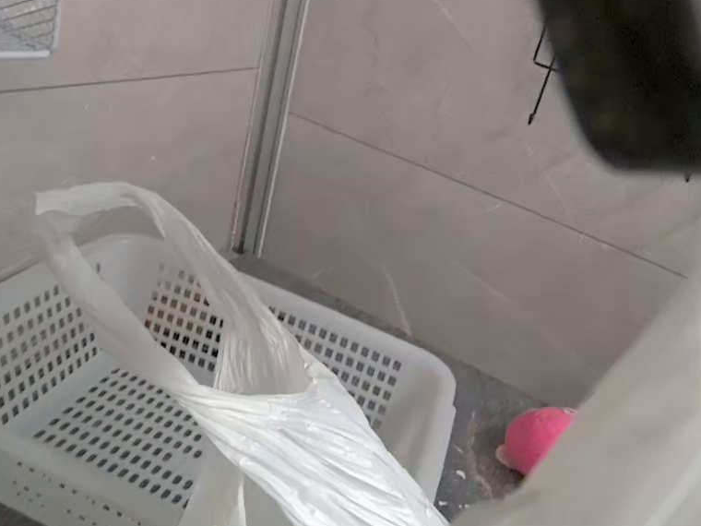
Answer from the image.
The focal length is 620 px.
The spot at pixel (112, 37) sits 58 centimetres from the camera.
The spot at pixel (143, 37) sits 62 centimetres from the camera.
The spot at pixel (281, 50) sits 81 centimetres from the camera.
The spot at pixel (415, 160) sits 79 centimetres from the camera.
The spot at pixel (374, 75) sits 79 centimetres from the camera.
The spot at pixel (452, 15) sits 73 centimetres from the camera.
